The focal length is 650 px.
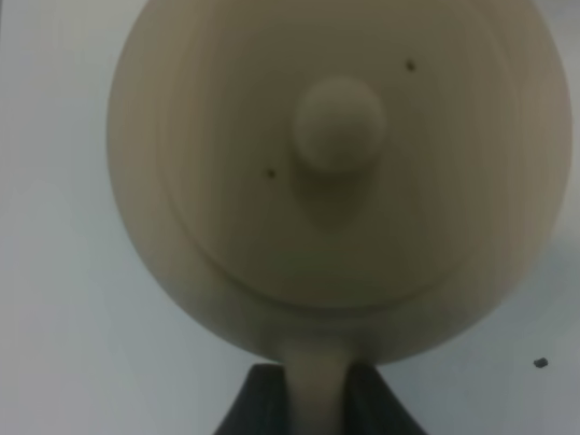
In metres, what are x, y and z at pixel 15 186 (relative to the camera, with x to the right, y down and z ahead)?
(-0.125, -0.014, 0.302)

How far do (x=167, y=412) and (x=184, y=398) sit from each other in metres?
0.011

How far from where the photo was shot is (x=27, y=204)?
301mm

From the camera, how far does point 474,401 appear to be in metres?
0.245

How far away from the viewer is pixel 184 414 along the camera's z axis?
0.275 meters

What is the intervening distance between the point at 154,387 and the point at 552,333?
6.35 inches

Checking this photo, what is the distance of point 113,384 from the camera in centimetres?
28.9

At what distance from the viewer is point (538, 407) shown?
0.766 feet

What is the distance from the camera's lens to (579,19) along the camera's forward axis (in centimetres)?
21.8

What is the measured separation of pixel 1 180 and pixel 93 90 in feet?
0.210

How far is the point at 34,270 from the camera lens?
0.993 feet

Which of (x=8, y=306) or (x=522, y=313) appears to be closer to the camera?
(x=522, y=313)

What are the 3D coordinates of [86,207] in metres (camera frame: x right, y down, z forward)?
(-0.089, -0.004, 0.289)

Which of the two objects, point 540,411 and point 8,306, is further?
point 8,306

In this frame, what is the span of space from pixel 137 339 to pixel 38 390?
0.217ft

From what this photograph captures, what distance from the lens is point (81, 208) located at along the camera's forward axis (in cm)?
29.0

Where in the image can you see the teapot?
[338,154]
